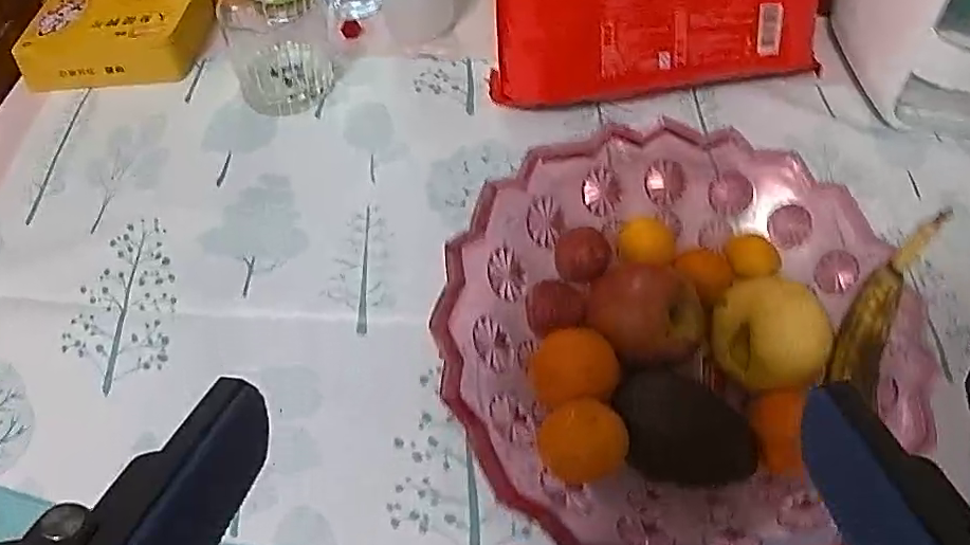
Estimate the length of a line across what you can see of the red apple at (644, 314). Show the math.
Actual size ≈ 6.4 cm
Opposite edges: (587, 314), (705, 314)
Apparent size = 705 − 587 = 118 px
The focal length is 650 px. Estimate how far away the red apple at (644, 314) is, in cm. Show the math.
Depth = focal length × actual size / apparent size = 650 × 6.4 / 118 = 35.3 cm
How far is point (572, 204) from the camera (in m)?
0.386
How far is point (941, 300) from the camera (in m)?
0.412
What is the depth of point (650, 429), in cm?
28.8
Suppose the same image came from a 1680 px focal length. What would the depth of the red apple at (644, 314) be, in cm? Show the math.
Depth = focal length × actual size / apparent size = 1680 × 6.4 / 118 = 91.1 cm
